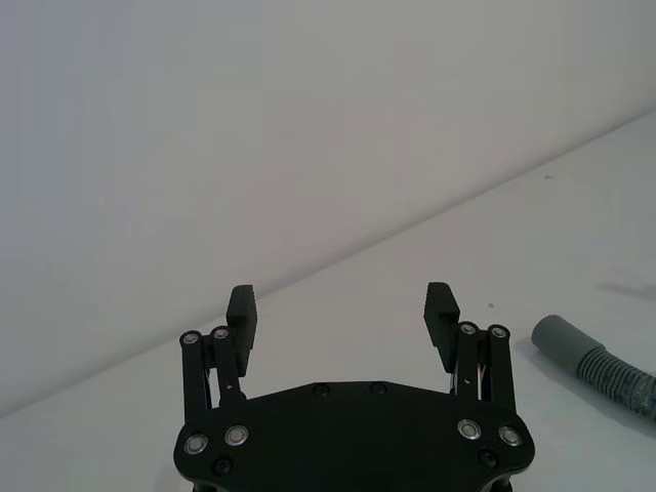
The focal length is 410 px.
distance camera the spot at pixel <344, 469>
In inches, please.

Approximately 3.4 inches.

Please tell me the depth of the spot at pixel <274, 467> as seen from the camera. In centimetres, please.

Approximately 8.7 centimetres.

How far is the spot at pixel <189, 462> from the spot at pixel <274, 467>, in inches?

Approximately 0.8 inches.

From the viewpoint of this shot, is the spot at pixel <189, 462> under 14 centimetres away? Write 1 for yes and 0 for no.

1

